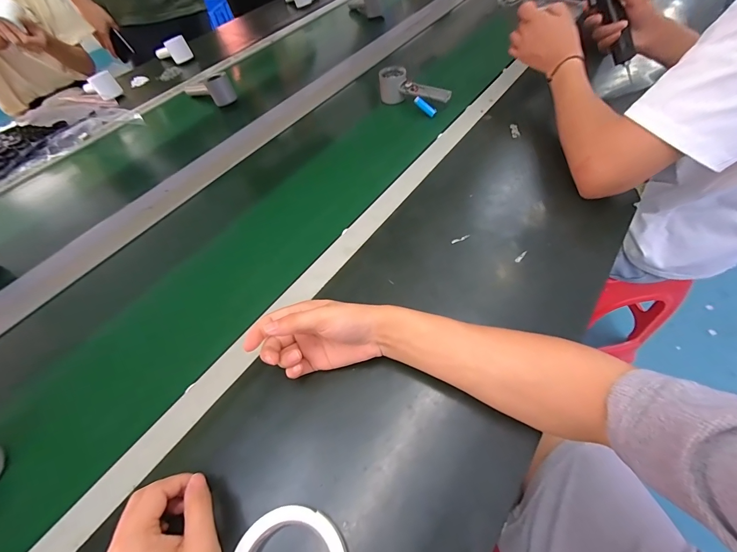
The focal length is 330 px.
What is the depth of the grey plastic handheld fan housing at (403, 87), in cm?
69.7
